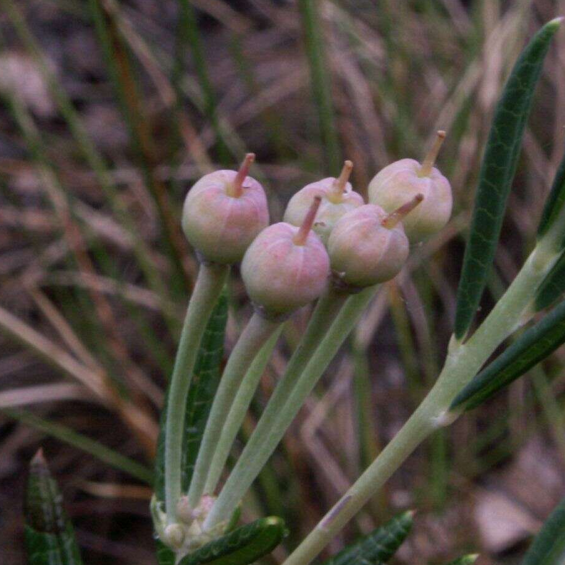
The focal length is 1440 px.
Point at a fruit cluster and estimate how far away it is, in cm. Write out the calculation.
Position in the image: (317, 230)
Edges: (192, 245), (451, 212)
Apparent size = √((451 − 192)² + (245 − 212)²) = 261 px
Physical size ≈ 1.3 cm
Depth = focal length × physical size / apparent size = 1440 × 1.3 / 261 = 7.2 cm
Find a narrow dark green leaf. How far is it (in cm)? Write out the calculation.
Position in the image: (499, 173)
Edges: (457, 336), (549, 22)
Apparent size = √((549 − 457)² + (336 − 22)²) = 327 px
Physical size ≈ 1.7 cm
Depth = focal length × physical size / apparent size = 1440 × 1.7 / 327 = 7.5 cm
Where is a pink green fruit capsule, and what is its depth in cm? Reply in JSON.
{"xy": [225, 213], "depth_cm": 7.3}
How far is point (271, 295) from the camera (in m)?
0.07
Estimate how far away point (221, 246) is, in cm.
7.3
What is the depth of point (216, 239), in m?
0.07
